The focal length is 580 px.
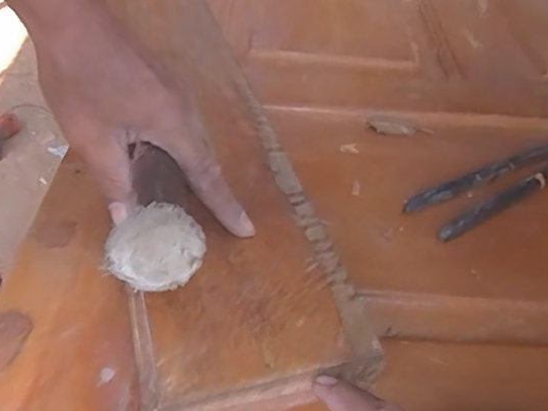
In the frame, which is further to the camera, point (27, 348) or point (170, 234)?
point (27, 348)

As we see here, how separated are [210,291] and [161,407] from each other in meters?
0.07

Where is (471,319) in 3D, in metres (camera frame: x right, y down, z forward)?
(0.135, 0.078, 0.391)

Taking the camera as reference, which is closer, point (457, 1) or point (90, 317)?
point (90, 317)

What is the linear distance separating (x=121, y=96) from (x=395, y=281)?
0.22m

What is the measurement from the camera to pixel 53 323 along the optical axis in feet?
1.18

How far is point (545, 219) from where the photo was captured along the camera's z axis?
1.552 feet

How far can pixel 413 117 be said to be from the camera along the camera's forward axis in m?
0.57

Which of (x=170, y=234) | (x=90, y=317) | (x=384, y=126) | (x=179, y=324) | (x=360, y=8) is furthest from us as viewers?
(x=360, y=8)

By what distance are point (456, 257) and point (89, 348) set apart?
0.26 m

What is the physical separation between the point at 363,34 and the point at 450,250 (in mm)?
385

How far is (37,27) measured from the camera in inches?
13.56

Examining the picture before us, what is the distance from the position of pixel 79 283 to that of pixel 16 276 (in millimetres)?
40

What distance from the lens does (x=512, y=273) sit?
42.2 cm

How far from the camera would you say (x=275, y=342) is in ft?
1.03

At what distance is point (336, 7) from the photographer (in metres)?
0.79

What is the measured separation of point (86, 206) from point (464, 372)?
29.1cm

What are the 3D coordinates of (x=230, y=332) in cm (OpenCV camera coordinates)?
(-2.3, 6.9, 31.6)

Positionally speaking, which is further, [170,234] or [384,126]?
[384,126]

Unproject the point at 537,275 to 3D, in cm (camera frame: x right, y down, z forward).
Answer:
(19.4, 5.2, 42.2)

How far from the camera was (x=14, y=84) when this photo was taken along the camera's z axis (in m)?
2.00

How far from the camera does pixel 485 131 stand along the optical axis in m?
0.57

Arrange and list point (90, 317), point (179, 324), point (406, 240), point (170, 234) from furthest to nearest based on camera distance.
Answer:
point (406, 240) > point (90, 317) > point (179, 324) > point (170, 234)
